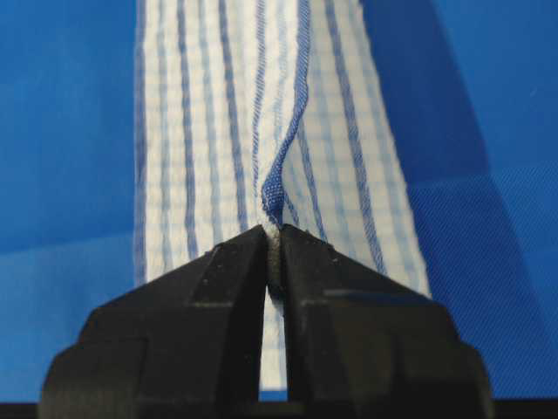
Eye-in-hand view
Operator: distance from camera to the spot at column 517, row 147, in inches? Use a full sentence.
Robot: In this image, the depth of the spot at column 517, row 147 is roughly 10.6 in.
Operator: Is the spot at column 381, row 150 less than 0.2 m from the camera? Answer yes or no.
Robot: no
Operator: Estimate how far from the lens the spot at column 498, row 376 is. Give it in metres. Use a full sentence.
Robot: The distance between the lens and the spot at column 498, row 376 is 0.232 m.
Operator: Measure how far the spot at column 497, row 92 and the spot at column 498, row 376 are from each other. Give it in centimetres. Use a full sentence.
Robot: From the spot at column 497, row 92 to the spot at column 498, row 376 it is 14.0 cm.
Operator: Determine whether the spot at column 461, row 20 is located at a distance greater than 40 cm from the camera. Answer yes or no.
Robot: no
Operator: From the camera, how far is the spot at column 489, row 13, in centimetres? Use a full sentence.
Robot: The camera sees the spot at column 489, row 13 at a depth of 30.5 cm.
